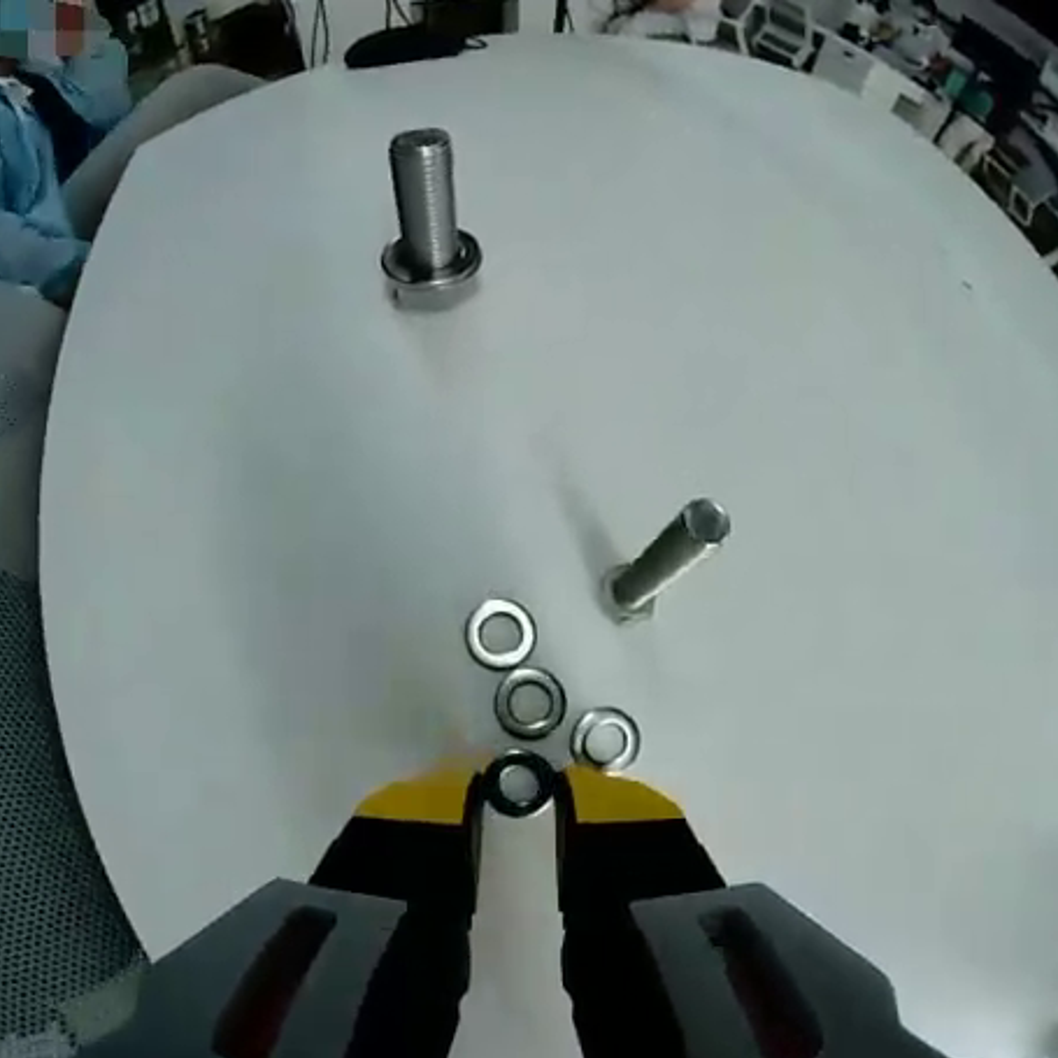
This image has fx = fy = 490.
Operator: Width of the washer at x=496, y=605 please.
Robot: 2 centimetres
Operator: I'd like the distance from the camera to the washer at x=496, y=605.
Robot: 14 centimetres
